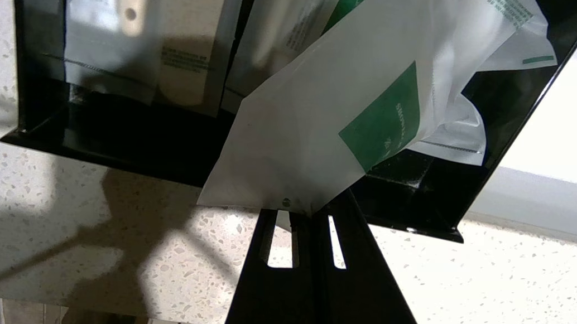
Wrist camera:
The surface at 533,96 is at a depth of 162 millimeters.
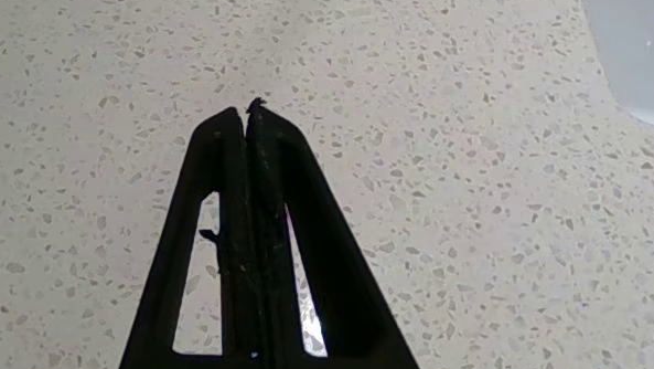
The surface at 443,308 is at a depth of 269 millimeters.
